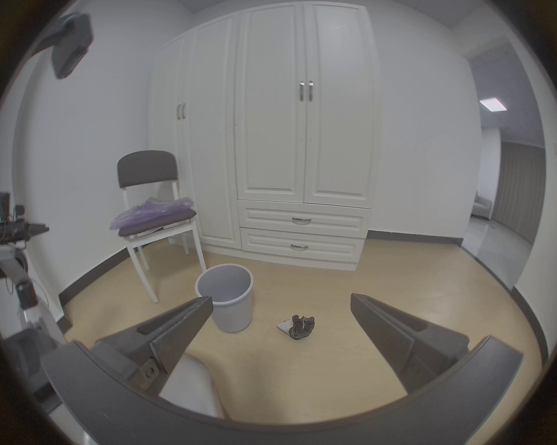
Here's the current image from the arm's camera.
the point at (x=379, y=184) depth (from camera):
119.4 cm
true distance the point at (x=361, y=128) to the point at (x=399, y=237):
129.1 cm
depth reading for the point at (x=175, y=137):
81.9 cm
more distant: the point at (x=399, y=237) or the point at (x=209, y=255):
The point at (x=399, y=237)
